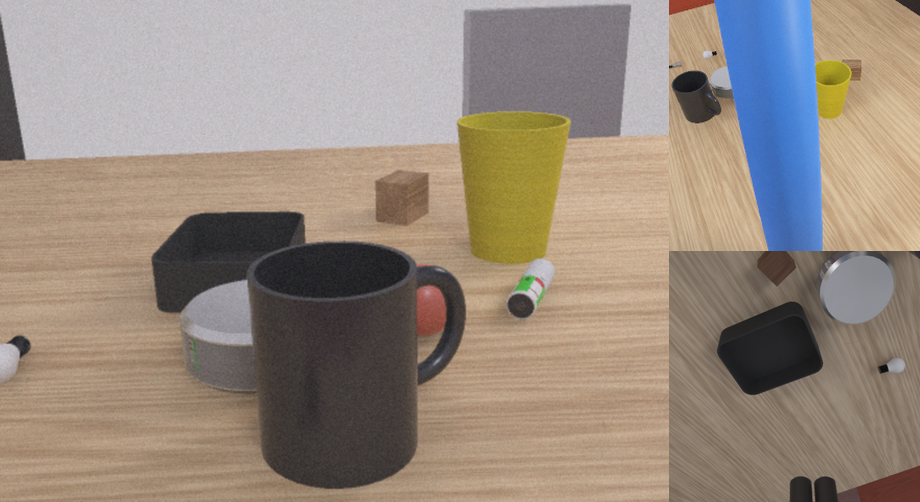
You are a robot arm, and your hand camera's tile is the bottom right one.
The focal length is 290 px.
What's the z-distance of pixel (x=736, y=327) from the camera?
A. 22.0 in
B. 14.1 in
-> B
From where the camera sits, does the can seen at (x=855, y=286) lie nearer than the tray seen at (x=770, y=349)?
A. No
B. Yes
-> B
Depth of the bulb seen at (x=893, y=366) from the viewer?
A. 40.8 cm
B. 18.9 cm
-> A
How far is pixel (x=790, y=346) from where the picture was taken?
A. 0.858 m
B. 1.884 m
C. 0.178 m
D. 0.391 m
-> D
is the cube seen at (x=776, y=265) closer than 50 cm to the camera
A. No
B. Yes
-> B
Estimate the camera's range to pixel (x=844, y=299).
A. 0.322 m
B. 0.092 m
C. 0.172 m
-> A
